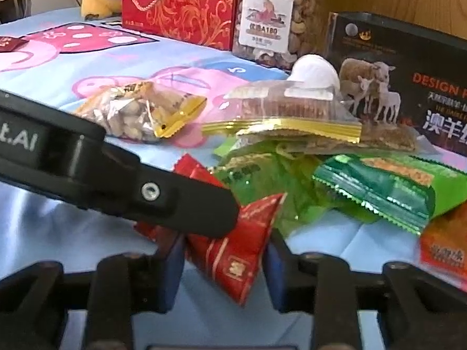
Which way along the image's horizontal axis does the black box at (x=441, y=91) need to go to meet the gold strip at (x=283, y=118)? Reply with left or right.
Left.
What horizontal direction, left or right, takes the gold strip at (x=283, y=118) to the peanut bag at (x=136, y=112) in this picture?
Left.
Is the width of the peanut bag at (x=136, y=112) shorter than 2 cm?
Nope.
